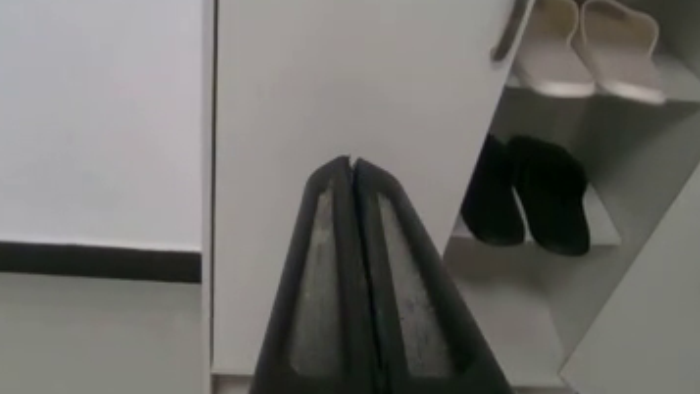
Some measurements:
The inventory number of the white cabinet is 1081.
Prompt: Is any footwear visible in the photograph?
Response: Yes, it is.

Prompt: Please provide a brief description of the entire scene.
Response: A dark two-fingered gripper points towards a white cabinet with a handle on its door. To the right, open shelves hold a light beige pair of slippers above a black pair of footwear. A white wall with a dark strip along its base is visible on the left.

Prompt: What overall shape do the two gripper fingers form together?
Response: A tapered, roughly triangular shape

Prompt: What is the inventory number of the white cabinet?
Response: The inventory number of the white cabinet is 1081.

Prompt: how far is the spot at (x=659, y=183) from the spot at (x=351, y=44) in real life
Use millimeters.
Response: 360 millimetres

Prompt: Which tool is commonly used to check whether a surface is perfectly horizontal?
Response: A spirit level

